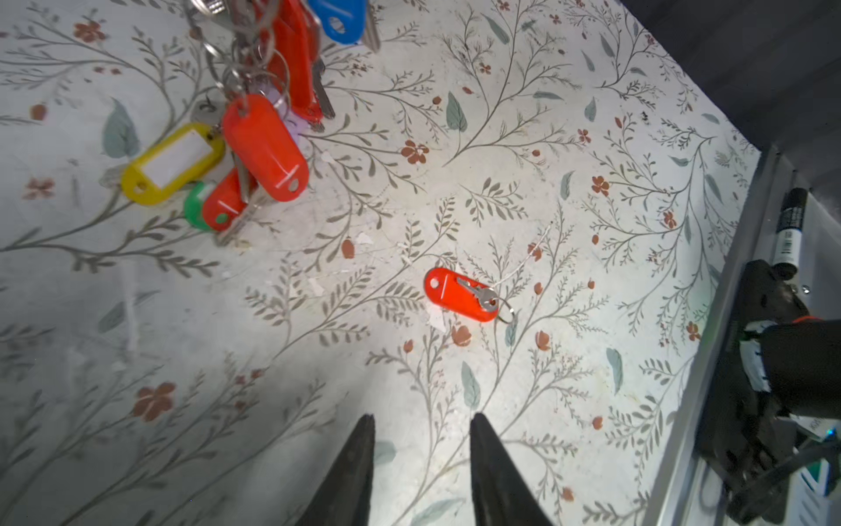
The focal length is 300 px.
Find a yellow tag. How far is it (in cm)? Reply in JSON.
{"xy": [176, 163], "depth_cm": 14.6}
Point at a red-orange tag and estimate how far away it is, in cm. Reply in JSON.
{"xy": [445, 291], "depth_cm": 17.5}
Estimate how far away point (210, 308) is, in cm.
13.7
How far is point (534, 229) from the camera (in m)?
0.212
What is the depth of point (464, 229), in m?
0.194
